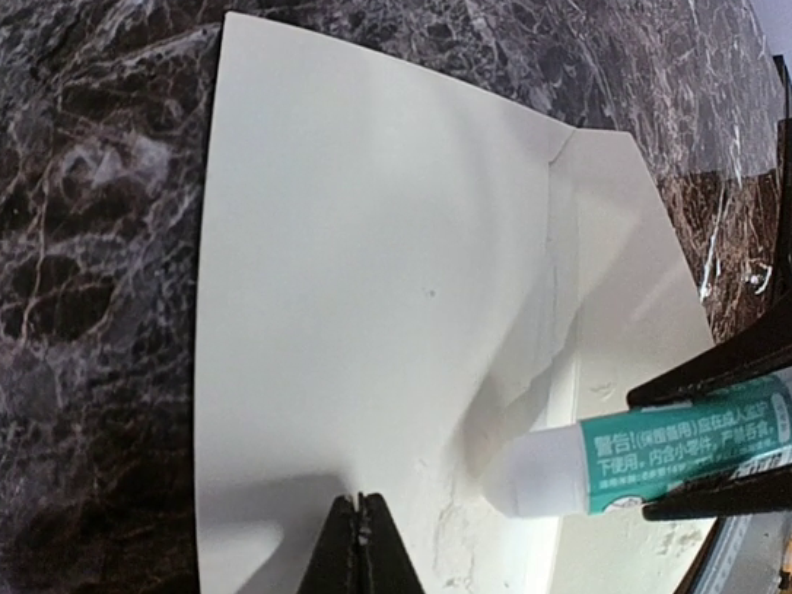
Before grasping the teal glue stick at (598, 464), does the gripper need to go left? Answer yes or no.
no

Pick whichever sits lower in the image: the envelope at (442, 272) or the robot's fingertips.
In the image, the robot's fingertips appear lower than the envelope at (442, 272).

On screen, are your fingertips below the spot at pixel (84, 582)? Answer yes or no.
No.

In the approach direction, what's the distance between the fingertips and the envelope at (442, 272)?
Approx. 3.7cm.

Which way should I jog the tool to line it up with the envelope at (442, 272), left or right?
The envelope at (442, 272)? right.

